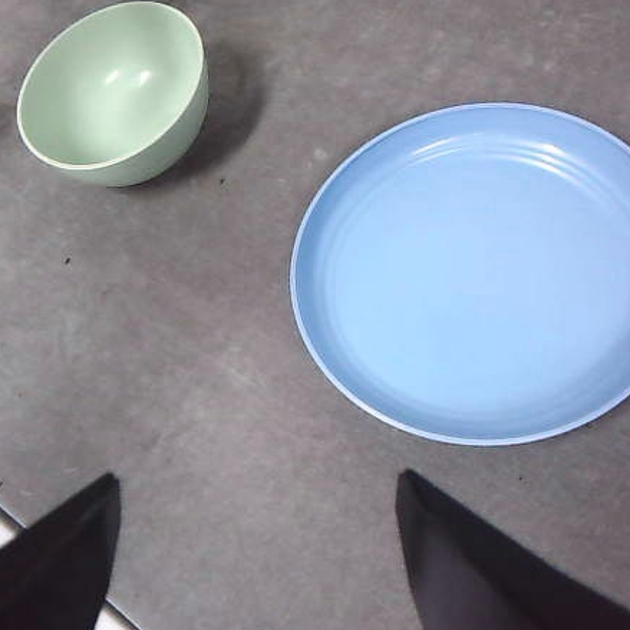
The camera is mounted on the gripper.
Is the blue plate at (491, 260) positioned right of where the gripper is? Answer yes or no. yes
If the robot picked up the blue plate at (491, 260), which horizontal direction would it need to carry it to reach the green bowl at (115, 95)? left
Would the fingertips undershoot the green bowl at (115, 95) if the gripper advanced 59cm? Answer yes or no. no
